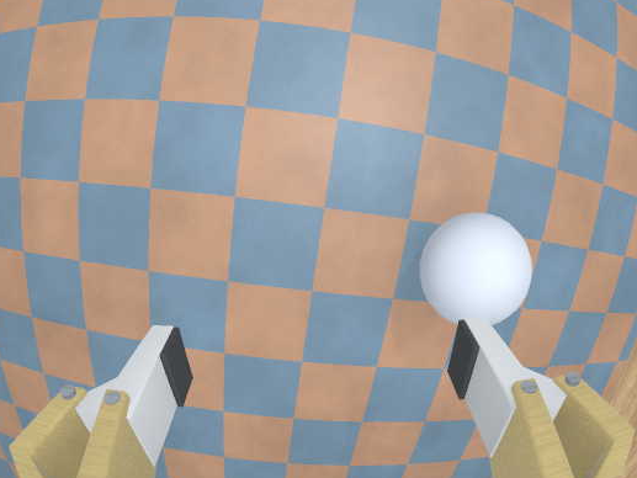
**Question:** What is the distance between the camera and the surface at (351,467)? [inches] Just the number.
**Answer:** 8.8

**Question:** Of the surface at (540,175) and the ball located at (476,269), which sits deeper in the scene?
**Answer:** surface at (540,175)

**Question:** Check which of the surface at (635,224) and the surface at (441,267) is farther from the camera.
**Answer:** surface at (635,224)

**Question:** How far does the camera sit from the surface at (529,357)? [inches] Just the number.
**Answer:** 8.3

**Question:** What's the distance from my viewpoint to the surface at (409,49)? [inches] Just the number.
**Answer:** 6.3

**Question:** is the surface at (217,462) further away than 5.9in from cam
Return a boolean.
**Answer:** True

